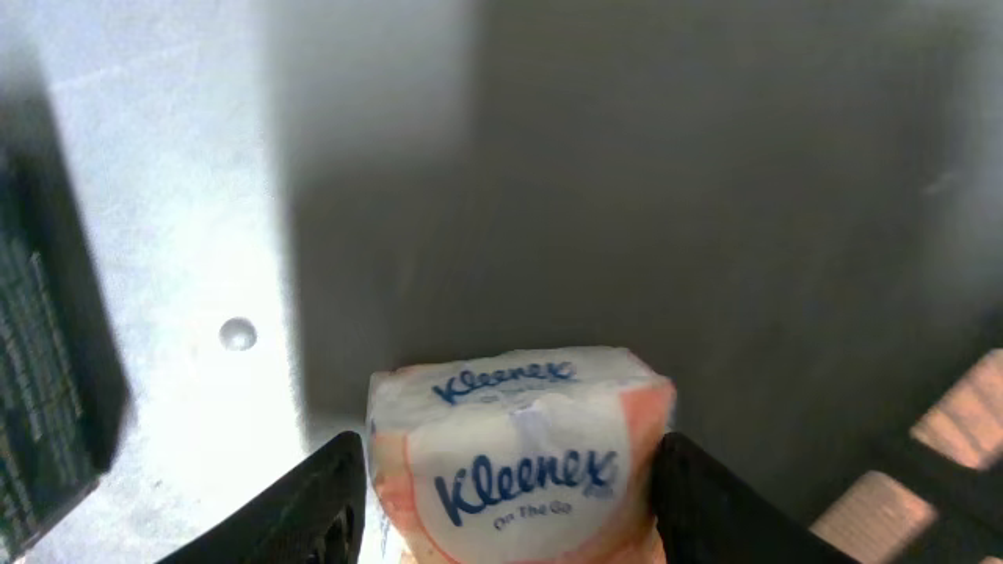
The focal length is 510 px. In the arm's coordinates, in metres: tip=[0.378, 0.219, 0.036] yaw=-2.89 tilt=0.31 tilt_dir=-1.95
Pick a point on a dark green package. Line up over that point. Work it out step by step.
Dark green package: at (47, 470)
Going straight down, the gripper lands at: (501, 462)
Offset right in the image: about -0.075 m
Offset up in the image: about 0.004 m
Image right, in the arm's axes = (cos(yaw), sin(yaw)) = (cos(-2.89), sin(-2.89)) = (-0.969, -0.249)
Image up, in the arm's axes = (-sin(yaw), cos(yaw)) = (0.249, -0.969)
Move = offset right * image right + offset up * image up = -0.075 * (-0.969, -0.249) + 0.004 * (0.249, -0.969) = (0.074, 0.015) m
Goal = tip + move = (0.378, 0.219) + (0.074, 0.015) = (0.452, 0.234) m
Length of the move = sqrt(0.074^2 + 0.015^2) = 0.076 m
Lined up already (within 0.02 m)? 0.076 >= 0.02, so no
